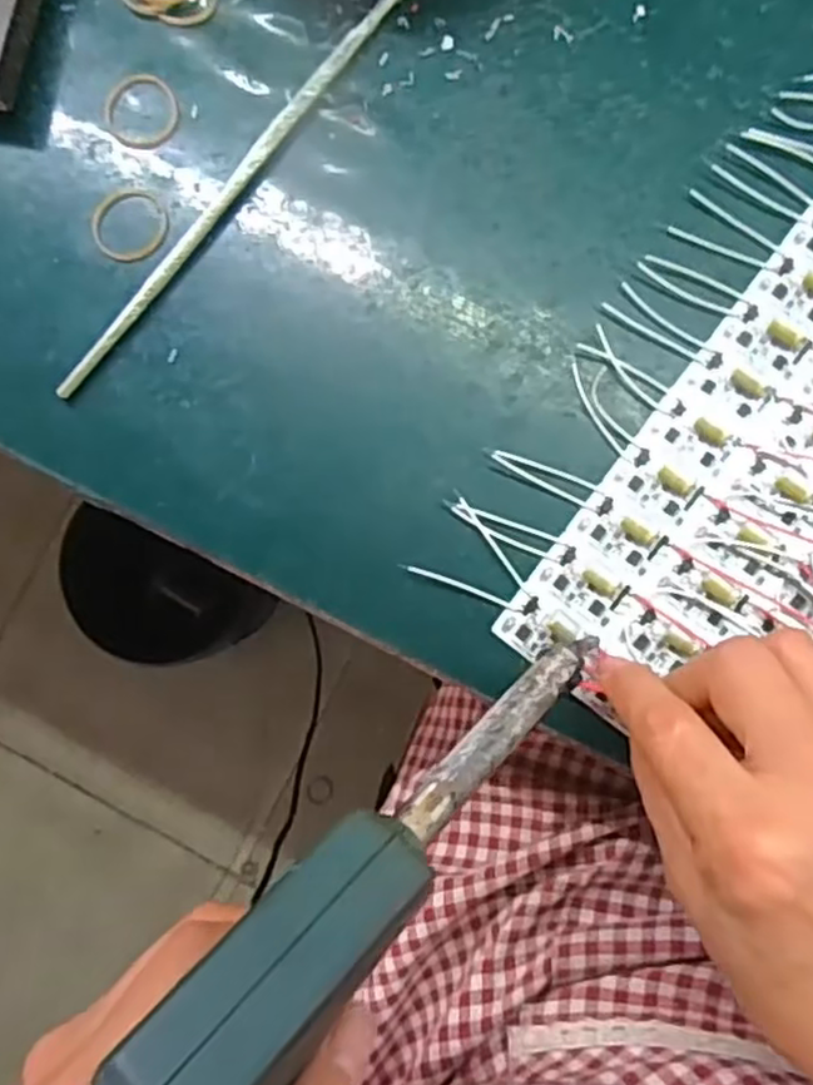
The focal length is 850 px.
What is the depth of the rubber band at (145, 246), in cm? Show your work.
Opposite edges: (89, 226), (169, 226)
Physical span ≈ 3.1 cm
Span in the image = 169 - 89 = 80 px
Depth = focal length * physical span / span in the image = 850 * 3.1 / 80 = 32.9 cm
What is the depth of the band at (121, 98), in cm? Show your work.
Opposite edges: (142, 73), (142, 150)
Physical span ≈ 3.0 cm
Span in the image = 150 - 73 = 77 px
Depth = focal length * physical span / span in the image = 850 * 3.0 / 77 = 33.1 cm
